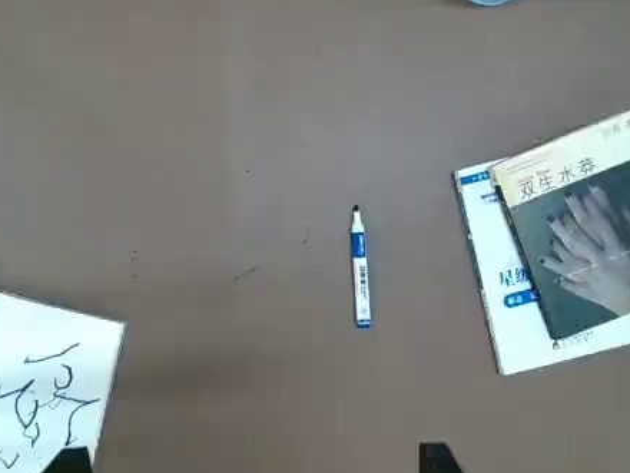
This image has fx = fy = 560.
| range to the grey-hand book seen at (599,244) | 62 cm |
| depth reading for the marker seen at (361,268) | 62 cm |
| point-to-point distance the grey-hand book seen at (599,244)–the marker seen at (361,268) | 26 cm |
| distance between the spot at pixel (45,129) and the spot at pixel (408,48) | 41 cm |
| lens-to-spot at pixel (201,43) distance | 61 cm |
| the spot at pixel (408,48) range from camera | 62 cm |
